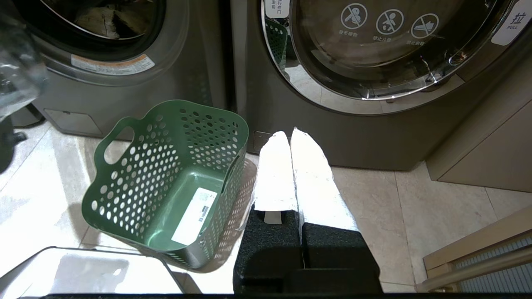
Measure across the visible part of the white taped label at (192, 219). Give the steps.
Actual size ≈ 19.1 cm
Endpoints: (181, 243), (208, 190)
Size in pixels = √((208 - 181)² + (243 - 190)²) = 59 px
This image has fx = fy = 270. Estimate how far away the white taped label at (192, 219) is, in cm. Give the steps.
Distance = focal length · actual size / size in pixels = 270 · 19.1 / 59 = 87.4 cm
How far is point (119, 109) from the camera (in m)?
0.90
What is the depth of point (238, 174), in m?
0.77
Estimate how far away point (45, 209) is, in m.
0.89
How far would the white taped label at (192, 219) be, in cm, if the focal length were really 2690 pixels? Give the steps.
Distance = focal length · actual size / size in pixels = 2690 · 19.1 / 59 = 870.8 cm
